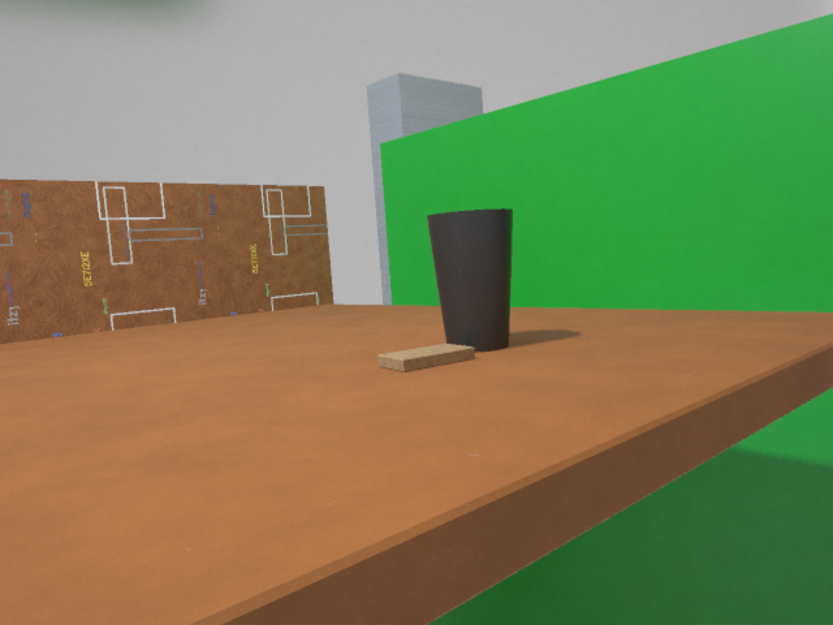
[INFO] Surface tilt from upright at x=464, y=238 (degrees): 5 degrees
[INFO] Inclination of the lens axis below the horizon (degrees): 5 degrees
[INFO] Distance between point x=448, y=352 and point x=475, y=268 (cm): 7 cm
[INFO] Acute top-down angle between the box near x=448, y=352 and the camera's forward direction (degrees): 57 degrees
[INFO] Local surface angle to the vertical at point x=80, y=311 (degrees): 0 degrees
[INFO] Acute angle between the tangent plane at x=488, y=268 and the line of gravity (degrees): 5 degrees
